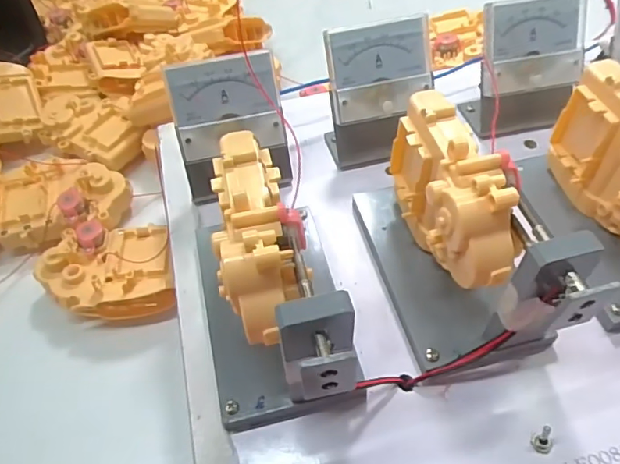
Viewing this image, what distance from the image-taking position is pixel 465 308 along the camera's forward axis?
10.14 inches

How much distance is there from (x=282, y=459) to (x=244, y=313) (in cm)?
7.4

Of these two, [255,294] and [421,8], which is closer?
[255,294]

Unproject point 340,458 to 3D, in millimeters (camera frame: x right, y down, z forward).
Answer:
(14, 103, 222)

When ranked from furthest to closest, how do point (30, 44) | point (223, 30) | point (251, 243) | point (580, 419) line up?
point (30, 44)
point (223, 30)
point (580, 419)
point (251, 243)

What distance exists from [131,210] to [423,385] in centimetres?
27.7

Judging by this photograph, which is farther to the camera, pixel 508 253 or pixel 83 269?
pixel 83 269

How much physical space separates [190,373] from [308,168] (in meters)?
0.154

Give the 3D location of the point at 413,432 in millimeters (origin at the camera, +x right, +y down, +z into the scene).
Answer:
(47, 92, 227)

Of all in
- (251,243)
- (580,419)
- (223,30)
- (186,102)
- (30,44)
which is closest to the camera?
(251,243)

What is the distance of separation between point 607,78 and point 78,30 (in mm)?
483

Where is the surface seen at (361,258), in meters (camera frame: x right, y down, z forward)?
(0.029, 0.016, 0.290)

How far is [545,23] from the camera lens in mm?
325

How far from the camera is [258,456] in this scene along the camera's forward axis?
0.222 metres

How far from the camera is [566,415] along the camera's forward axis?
0.231 meters

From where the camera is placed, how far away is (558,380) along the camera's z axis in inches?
9.52

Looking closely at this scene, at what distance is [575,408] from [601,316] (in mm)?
53

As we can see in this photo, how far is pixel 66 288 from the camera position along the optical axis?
1.083 feet

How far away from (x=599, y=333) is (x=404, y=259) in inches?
4.11

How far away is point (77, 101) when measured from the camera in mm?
451

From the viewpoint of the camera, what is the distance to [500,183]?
8.33 inches

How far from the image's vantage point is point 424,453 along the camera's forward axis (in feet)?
0.723

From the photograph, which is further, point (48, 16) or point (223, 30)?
point (48, 16)
